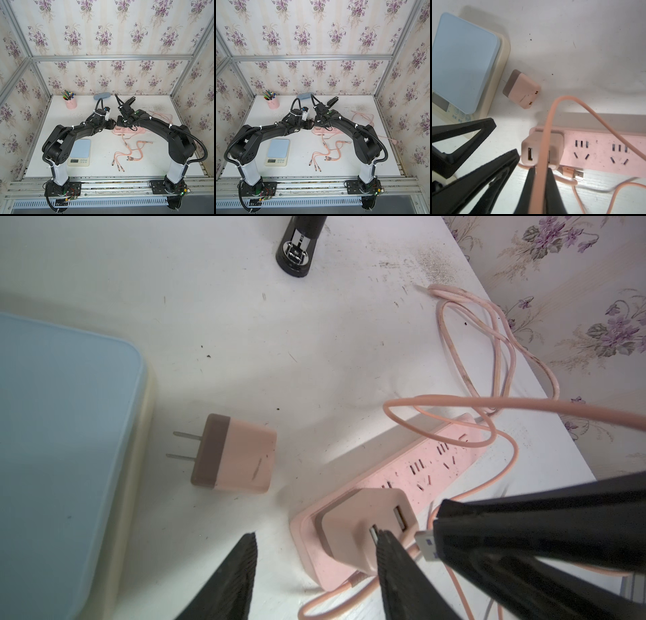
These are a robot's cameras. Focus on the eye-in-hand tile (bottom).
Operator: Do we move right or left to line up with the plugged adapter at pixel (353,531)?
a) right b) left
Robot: a) right
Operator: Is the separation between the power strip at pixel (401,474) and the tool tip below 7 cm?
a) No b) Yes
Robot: a) No
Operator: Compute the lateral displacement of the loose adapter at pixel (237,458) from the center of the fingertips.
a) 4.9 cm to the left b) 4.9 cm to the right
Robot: a) 4.9 cm to the left
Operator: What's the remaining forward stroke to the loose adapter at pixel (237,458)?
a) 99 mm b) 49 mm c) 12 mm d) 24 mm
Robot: b) 49 mm
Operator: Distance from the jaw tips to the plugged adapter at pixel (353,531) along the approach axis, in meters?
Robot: 0.011 m.
